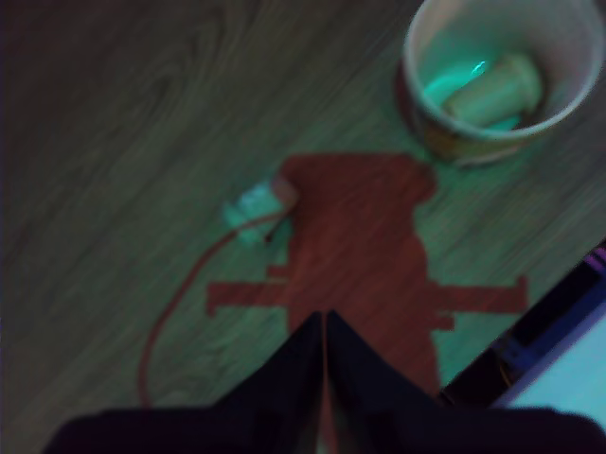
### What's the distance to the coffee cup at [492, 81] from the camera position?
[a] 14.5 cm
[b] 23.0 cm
[b]

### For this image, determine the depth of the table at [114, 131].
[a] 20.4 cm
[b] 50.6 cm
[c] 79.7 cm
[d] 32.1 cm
[d]

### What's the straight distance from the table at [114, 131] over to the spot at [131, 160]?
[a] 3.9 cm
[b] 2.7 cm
[b]

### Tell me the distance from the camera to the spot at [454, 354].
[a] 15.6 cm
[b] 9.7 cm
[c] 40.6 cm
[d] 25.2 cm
[d]

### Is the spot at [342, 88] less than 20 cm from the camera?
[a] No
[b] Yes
[a]

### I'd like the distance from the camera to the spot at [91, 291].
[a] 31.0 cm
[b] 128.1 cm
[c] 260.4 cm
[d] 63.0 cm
[a]

